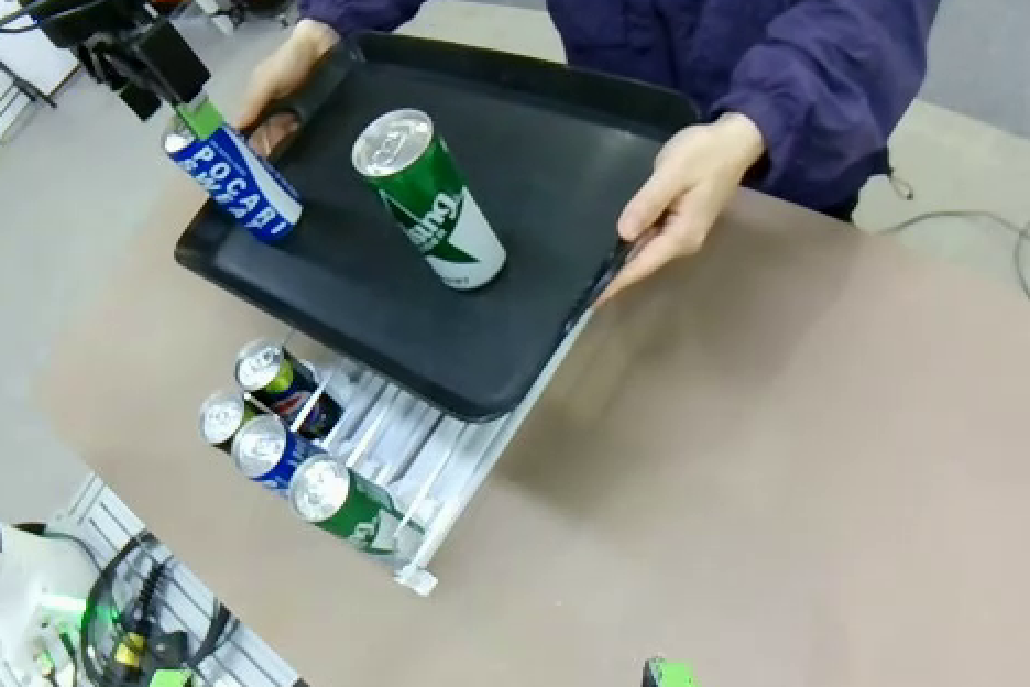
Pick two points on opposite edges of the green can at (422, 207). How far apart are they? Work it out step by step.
Actual span ≈ 5.0 cm
Opposite edges: (399, 223), (463, 180)
Span in the image = sqrt((463 - 399)^2 + (223 - 180)^2) = 77 px
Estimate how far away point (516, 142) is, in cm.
61.1
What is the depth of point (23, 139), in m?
3.574
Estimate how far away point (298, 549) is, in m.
0.741
